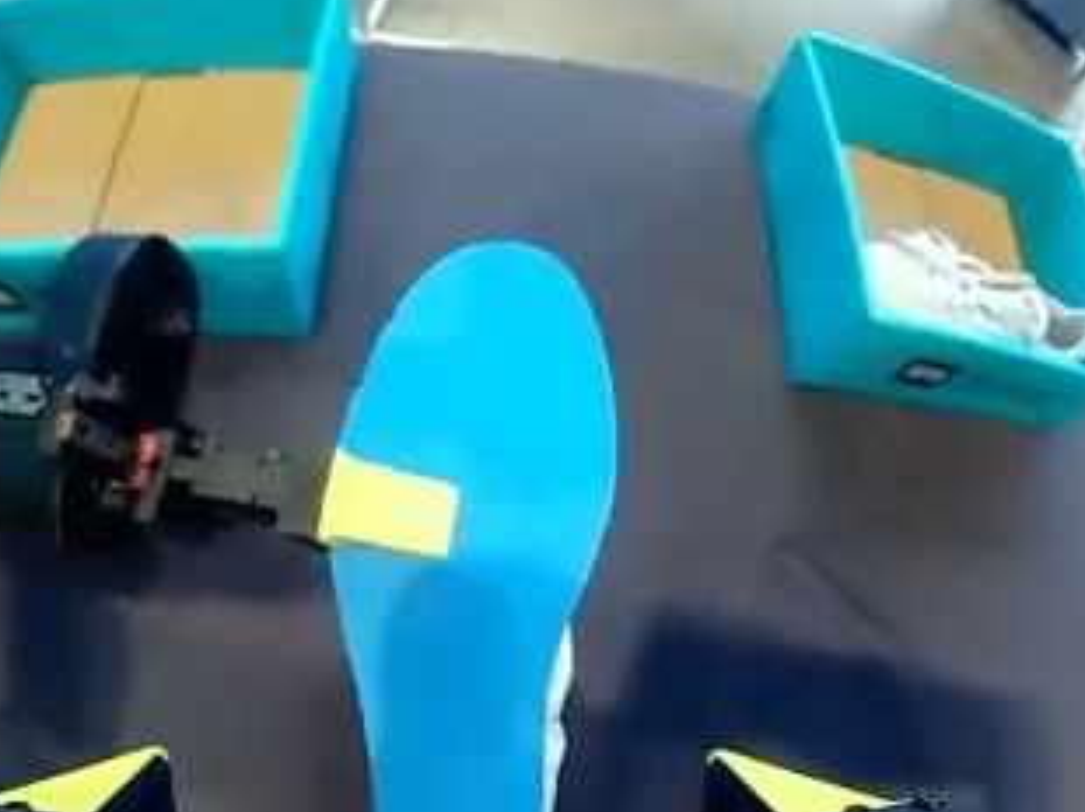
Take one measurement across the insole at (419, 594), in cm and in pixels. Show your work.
Actual size ~ 7.4 cm
Edges: (334, 587), (574, 608)
Size in the image = sqrt((574 - 334)**2 + (608 - 587)**2) = 241 px
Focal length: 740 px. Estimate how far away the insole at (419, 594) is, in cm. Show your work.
Distance = focal length * actual size / size in the image = 740 * 7.4 / 241 = 22.7 cm
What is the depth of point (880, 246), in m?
0.550
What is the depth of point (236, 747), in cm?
51.3
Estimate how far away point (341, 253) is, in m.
0.591
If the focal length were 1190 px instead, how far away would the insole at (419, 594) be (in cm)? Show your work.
Distance = focal length * actual size / size in the image = 1190 * 7.4 / 241 = 36.5 cm
